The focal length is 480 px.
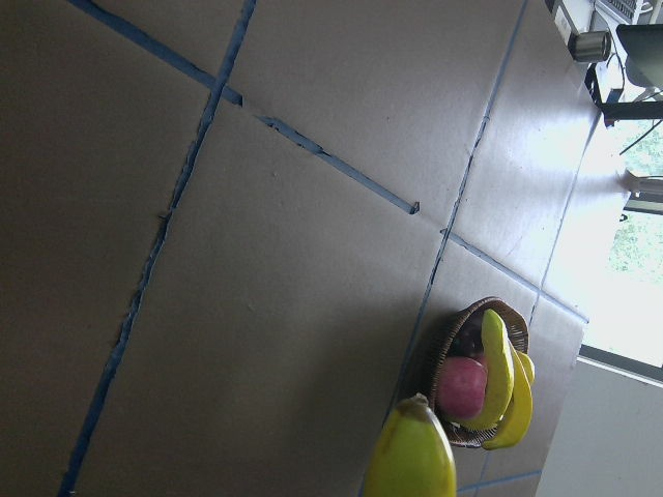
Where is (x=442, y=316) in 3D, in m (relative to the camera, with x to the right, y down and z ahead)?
(0.158, 0.093, 0.688)

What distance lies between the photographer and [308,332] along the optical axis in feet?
1.63

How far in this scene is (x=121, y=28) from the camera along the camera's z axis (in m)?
0.31

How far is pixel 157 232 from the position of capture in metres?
0.36

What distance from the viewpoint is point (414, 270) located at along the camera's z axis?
2.014 feet

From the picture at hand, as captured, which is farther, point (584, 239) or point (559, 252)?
point (584, 239)

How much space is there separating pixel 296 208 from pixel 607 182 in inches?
37.30

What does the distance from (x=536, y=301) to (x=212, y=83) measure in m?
0.78

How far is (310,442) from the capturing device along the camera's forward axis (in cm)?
53.5

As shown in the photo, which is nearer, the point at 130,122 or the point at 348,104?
the point at 130,122

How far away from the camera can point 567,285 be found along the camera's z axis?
104.8 cm

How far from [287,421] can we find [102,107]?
1.136 feet

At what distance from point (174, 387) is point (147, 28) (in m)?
0.27

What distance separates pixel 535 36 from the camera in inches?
28.08

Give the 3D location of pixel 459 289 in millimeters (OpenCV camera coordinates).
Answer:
(187, 56, 709)

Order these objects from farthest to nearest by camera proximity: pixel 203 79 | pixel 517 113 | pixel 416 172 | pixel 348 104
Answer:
pixel 517 113
pixel 416 172
pixel 348 104
pixel 203 79

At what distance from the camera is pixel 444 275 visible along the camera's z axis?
669 mm

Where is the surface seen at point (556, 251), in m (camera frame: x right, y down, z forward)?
(0.450, 0.000, 0.965)

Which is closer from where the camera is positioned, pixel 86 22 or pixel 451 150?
pixel 86 22

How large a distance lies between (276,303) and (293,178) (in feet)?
0.39

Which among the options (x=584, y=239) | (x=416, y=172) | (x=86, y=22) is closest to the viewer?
(x=86, y=22)

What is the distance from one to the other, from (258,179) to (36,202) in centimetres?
16.9

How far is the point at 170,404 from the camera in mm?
396
